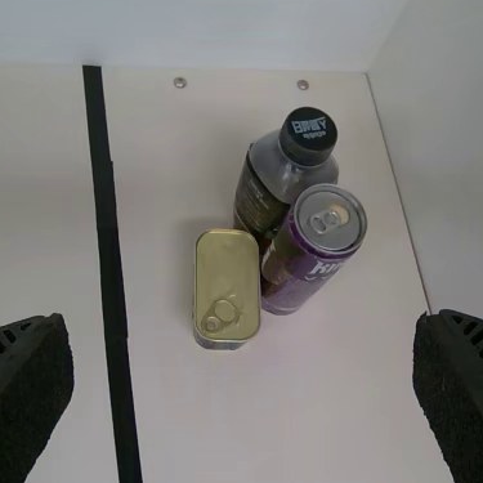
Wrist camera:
Turn the image a quarter turn anticlockwise: which of the bottle at [287, 160] or the black strip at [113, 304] is then nearer the right-hand edge?
a) the black strip
b) the bottle
a
To touch the black strip and then the bottle at [287, 160], should the gripper travel to the left or right?
a) left
b) right
b
If this photo were flipped vertically, which side would the black strip be on, left or right?
a) left
b) right
a
